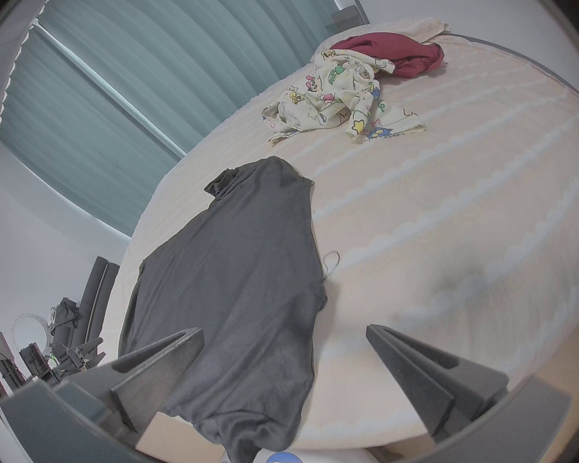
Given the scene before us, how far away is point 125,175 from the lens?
136.6cm

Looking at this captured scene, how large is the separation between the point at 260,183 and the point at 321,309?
0.24 metres

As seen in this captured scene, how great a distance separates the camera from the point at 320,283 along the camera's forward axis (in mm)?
179

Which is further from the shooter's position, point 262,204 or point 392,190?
point 262,204

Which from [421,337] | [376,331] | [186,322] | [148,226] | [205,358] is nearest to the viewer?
[376,331]

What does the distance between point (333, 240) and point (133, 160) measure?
2.03 metres

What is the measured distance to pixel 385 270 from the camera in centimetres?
15.6

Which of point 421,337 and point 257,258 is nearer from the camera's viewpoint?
point 421,337

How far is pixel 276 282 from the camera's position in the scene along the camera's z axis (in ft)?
0.67

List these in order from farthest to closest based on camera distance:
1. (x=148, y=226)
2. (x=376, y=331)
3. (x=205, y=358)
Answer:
(x=148, y=226) > (x=205, y=358) > (x=376, y=331)

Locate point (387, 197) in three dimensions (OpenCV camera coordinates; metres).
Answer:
(0.115, -0.041, 0.193)

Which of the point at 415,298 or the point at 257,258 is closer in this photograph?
the point at 415,298

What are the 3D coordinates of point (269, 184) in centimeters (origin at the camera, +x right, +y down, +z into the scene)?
(-3.5, -8.2, 30.8)

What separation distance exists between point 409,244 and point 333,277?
0.273 ft

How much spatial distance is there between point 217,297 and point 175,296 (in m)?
0.14

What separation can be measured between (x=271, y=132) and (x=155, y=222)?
0.63 m

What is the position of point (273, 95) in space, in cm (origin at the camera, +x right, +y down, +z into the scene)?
(-6.9, -66.3, 74.4)

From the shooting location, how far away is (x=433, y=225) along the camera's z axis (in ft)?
0.49

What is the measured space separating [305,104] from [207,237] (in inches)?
14.12

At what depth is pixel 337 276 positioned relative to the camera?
17.8 cm

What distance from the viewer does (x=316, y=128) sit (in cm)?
34.7

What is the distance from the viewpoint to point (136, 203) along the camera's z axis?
64.55 inches

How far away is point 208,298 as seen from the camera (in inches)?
9.67
